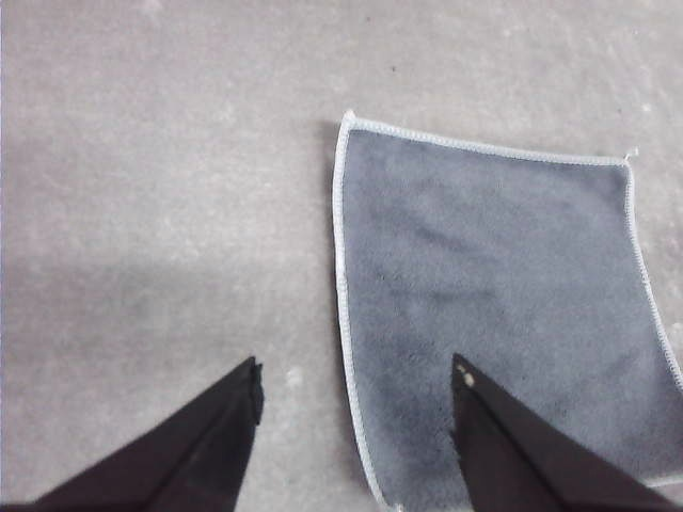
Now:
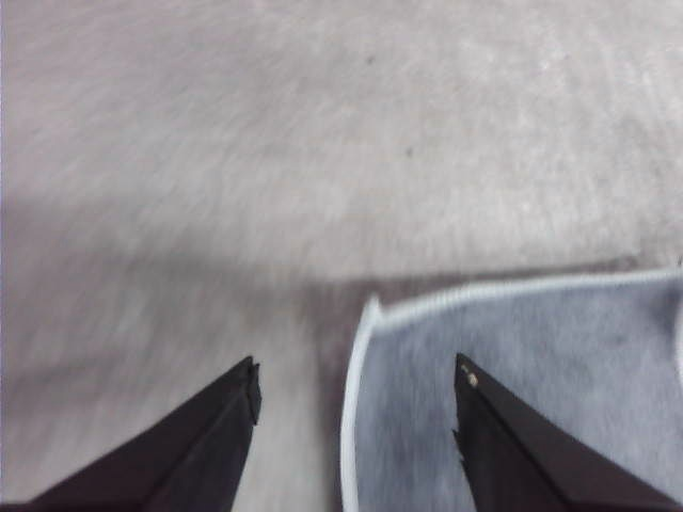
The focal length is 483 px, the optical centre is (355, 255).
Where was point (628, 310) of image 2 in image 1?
[574, 184]
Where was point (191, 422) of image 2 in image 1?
on the gripper
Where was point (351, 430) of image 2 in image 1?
[338, 189]
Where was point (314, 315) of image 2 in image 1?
[319, 127]
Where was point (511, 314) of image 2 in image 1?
[463, 161]
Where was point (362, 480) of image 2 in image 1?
[343, 215]
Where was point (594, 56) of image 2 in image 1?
[554, 22]
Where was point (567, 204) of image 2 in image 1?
[519, 108]
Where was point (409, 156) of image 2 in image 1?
[390, 60]
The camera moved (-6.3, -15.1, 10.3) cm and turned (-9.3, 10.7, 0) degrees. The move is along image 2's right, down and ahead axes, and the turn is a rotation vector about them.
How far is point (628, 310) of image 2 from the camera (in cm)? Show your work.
In image 1: (574, 184)
Lens distortion: small
Without the rotation = (574, 184) rotated by (9.3, -10.7, 0) degrees = (478, 108)
Disparity in y = 108 - 310 = -202 px
Pixels from centre = 108 - 255 = -147 px
Depth = (focal length × move down - pixels from centre × move ahead) / disparity = (483 × (-15.1) - (-147) × 10.3) / (-202) = (-7293.3 - (-1514.1)) / (-202) = -5779.2 / (-202) = 28.6 cm
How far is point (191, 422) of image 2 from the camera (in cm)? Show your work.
In image 1: it moves with the camera, so can't triangulate
Depth by eye ≈ 9.0 cm
